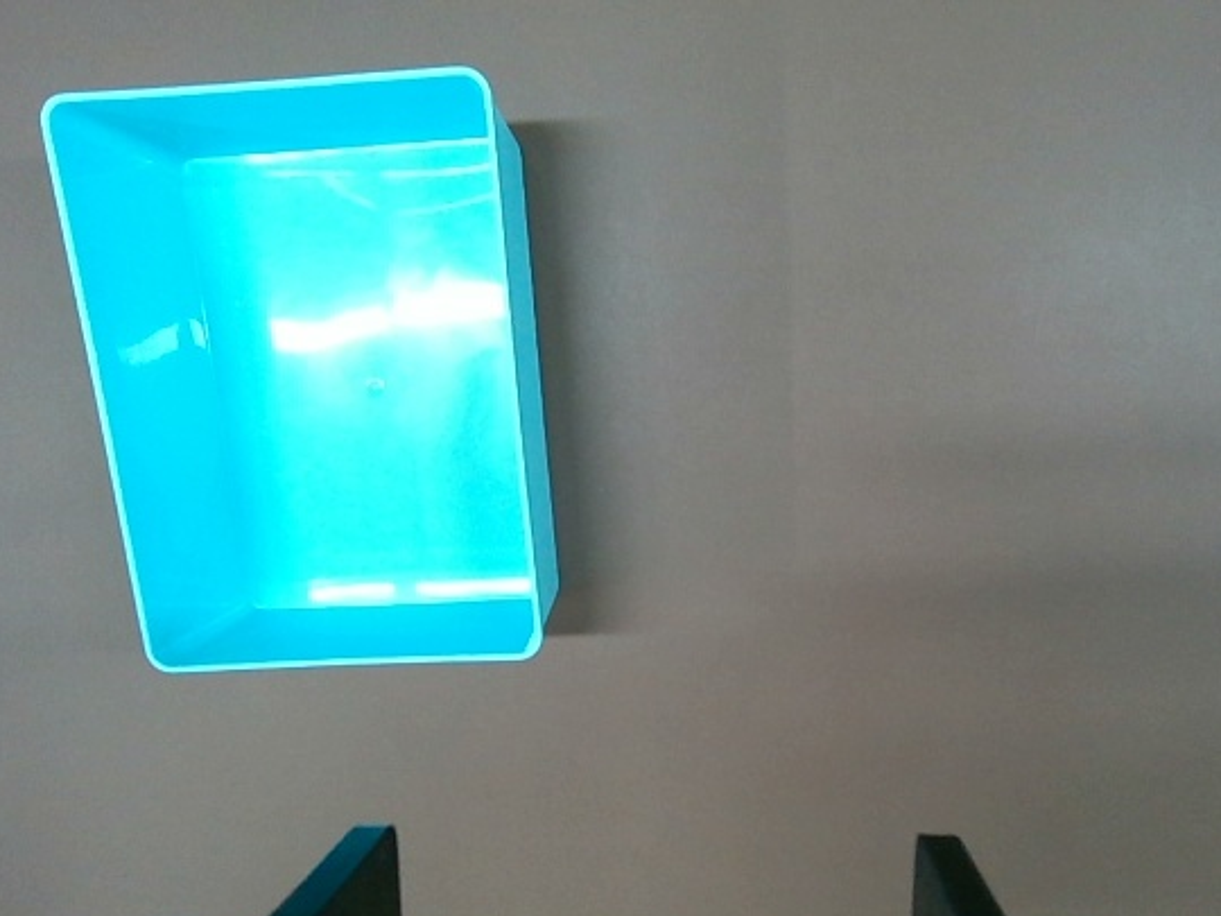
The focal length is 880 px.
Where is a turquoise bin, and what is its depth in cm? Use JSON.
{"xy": [525, 385], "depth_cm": 51.9}
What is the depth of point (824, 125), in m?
0.541
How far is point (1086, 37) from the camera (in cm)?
52.7
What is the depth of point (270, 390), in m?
0.584
